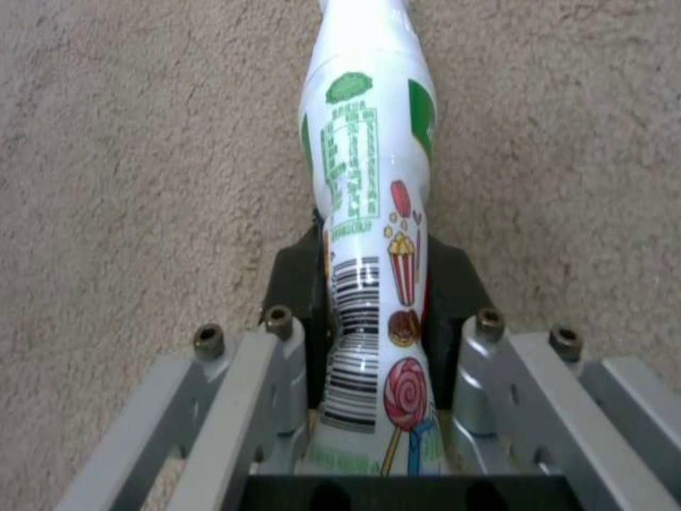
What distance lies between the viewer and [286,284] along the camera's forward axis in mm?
98

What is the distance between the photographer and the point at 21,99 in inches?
7.89

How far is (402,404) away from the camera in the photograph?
0.088 meters

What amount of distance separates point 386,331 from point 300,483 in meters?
0.042

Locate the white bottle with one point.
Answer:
(369,213)

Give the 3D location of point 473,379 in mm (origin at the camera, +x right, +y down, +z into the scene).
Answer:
(32, 22, 85)

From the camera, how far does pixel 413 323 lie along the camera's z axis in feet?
0.310

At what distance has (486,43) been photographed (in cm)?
14.6

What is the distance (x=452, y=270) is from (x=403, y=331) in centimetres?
2.1

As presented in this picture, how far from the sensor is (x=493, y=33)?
0.146 m

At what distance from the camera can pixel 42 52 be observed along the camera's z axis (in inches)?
8.10

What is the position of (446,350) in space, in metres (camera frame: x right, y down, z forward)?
(0.027, 0.018, 0.091)

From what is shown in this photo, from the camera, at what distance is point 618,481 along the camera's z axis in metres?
0.052
